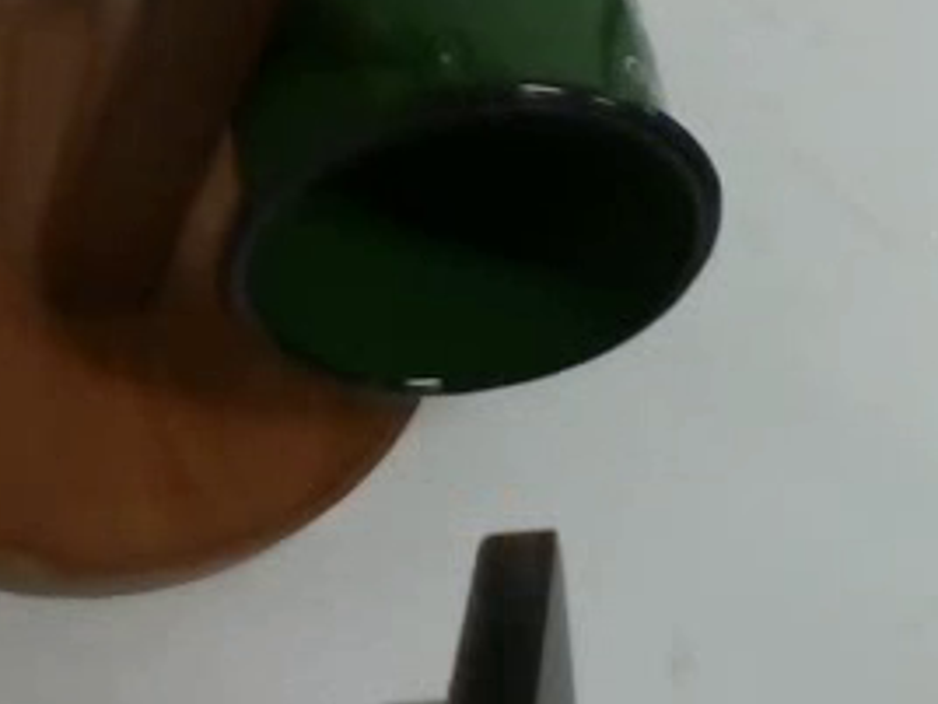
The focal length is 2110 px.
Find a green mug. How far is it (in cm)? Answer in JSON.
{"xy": [481, 201], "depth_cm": 43.0}
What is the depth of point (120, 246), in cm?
41.1
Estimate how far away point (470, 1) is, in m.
0.36
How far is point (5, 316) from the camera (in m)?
0.43
